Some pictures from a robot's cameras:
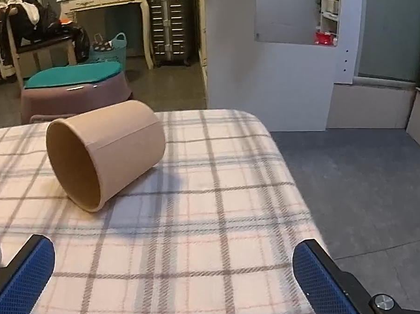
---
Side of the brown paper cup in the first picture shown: left.
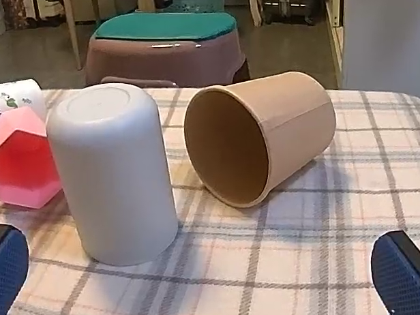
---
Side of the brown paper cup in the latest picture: right.
